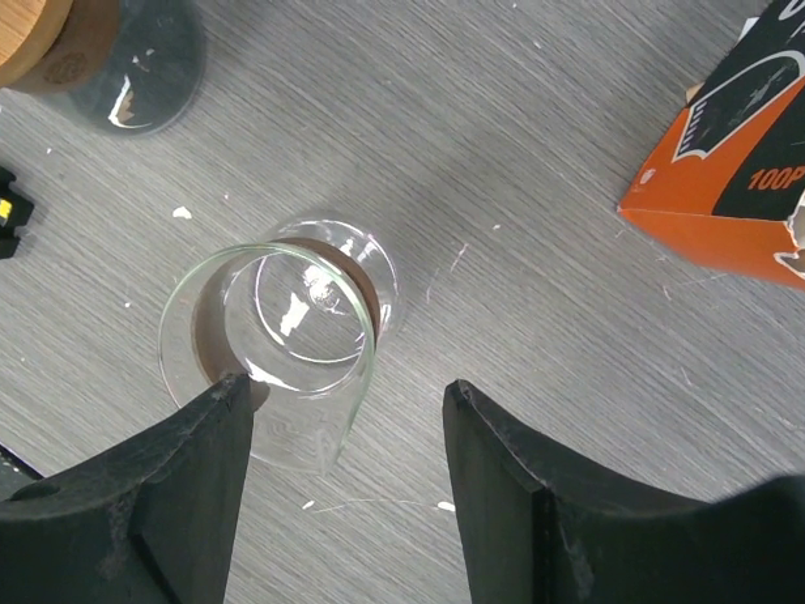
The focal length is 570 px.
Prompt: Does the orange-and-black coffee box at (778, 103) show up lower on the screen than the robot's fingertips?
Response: No

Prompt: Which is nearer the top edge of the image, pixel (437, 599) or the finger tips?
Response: The finger tips

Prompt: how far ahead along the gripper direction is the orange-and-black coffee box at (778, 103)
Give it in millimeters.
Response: 105 millimeters

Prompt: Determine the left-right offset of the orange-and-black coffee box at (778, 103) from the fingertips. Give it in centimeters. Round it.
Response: Right by 15 centimeters

